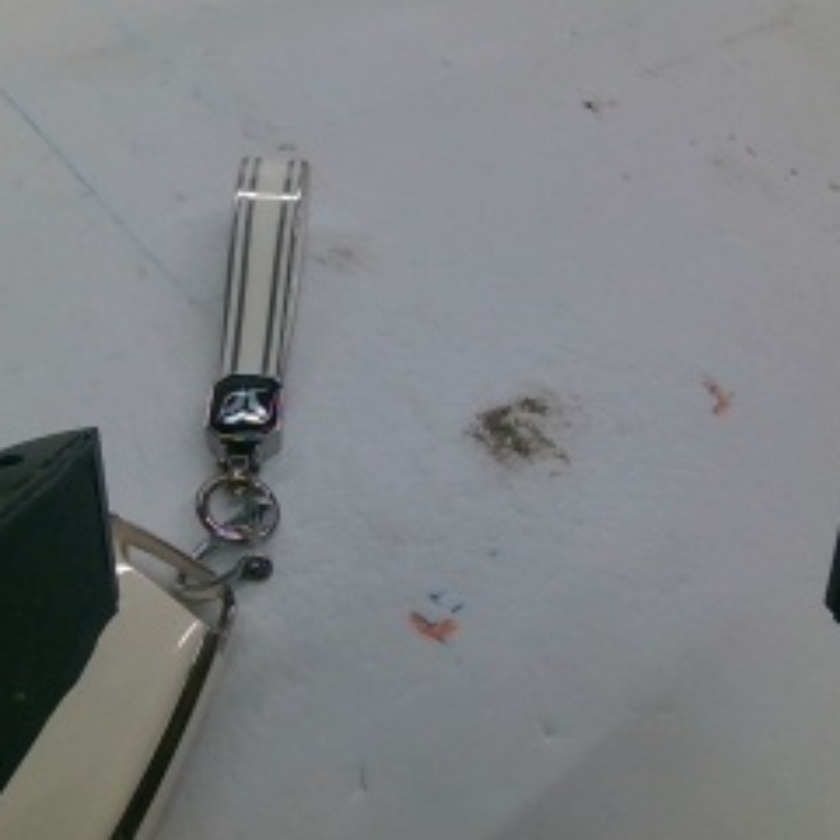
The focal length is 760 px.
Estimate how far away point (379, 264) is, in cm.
21.5
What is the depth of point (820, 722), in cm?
14.5
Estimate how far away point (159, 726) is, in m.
0.123
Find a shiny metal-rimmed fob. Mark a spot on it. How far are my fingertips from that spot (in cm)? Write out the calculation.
Where the fingertips would meet: at (460, 470), depth ≈ 11.4 cm
Shiny metal-rimmed fob: at (267, 222), depth ≈ 19.2 cm
Forward = object depth - fingertip depth = 19.2 - 11.4 = 7.8 cm
Right of the fingertips ≈ -4.2 cm
Down from the fingertips ≈ -5.8 cm
Straight-line distance = √(forward² + right² + down²) = √(7.8² + (-4.2)² + (-5.8)²) = 10.6 cm
